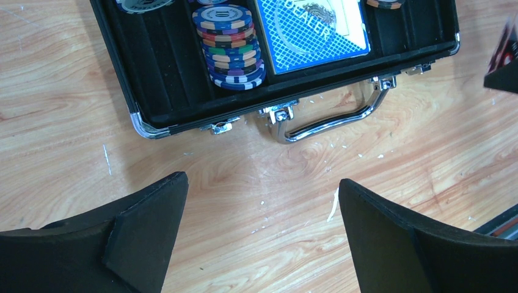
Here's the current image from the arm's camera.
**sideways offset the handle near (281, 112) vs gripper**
Right 0.012 m

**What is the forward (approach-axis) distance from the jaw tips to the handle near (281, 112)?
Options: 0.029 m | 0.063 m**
0.063 m

